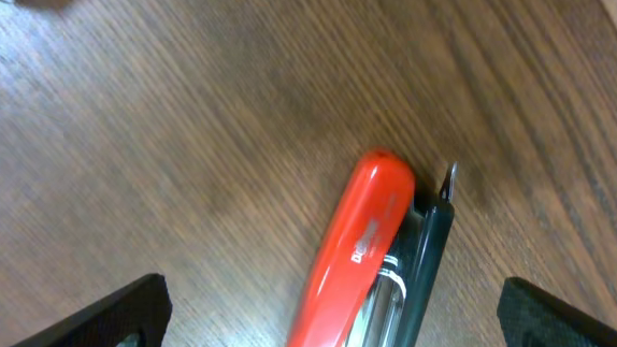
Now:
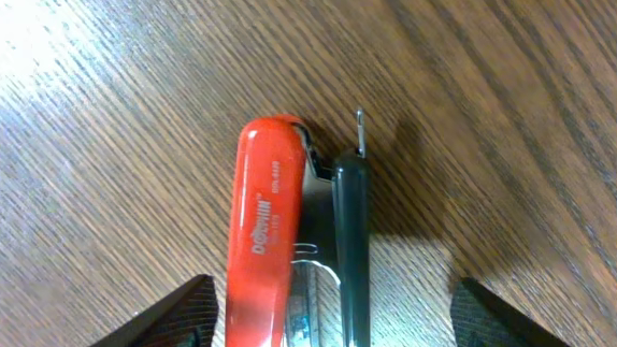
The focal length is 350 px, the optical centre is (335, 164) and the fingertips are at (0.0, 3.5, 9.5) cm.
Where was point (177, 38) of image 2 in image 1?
[282, 80]
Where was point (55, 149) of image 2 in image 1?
[156, 166]
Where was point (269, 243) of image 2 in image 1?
[367, 254]
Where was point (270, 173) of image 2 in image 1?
[385, 201]
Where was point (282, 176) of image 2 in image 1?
[394, 205]
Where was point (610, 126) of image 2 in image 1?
out of view
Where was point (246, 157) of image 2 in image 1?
[366, 184]
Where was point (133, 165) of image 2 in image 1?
[228, 184]
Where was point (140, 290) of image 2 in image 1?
[219, 294]
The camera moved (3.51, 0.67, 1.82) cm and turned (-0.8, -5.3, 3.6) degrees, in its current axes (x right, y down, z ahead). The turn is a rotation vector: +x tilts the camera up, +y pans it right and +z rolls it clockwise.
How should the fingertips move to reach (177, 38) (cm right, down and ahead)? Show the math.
Match in image 1: (282, 80)
Lens distortion: small
Without the rotation = (282, 80) rotated by (0.8, 5.3, -3.6) degrees = (309, 78)
Parallax in x = 309 - 177 = 132 px
Pixels from centre = 309 - 335 = -26 px
Depth = (focal length × move right - pixels from centre × move ahead) / parallax = (350 × 3.51 - (-26) × 1.82) / 132 = (1228.5 - (-47.32)) / 132 = 1275.82 / 132 = 9.7 cm
Right of the camera = (x - centre x) × depth / focal length = (177 - 335) × 9.7 / 350 = -4.4 cm
Down from the camera = (y - centre y) × depth / focal length = (38 - 164) × 9.7 / 350 = -3.5 cm
Offset = (right, down, depth) - fingertips = (-4.4, -3.5, 9.7) - (0.0, 3.5, 9.5) = (-4.4, -7.0, 0.2) cm
Between the fingers? no
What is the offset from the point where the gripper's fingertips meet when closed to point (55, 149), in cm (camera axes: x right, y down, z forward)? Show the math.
Match in image 1: (156, 166)
Lens distortion: small
Without the rotation = (156, 166) rotated by (0.8, 5.3, -3.6) degrees = (195, 171)
Parallax in x = 195 - 55 = 140 px
Pixels from centre = 195 - 335 = -140 px
Depth = (focal length × move right - pixels from centre × move ahead) / parallax = (350 × 3.51 - (-140) × 1.82) / 140 = (1228.5 - (-254.8)) / 140 = 1483.3 / 140 = 10.6 cm
Right of the camera = (x - centre x) × depth / focal length = (55 - 335) × 10.6 / 350 = -8.5 cm
Down from the camera = (y - centre y) × depth / focal length = (149 - 164) × 10.6 / 350 = -0.5 cm
Offset = (right, down, depth) - fingertips = (-8.5, -0.5, 10.6) - (0.0, 3.5, 9.5) = (-8.5, -4.0, 1.1) cm
Between the fingers? no
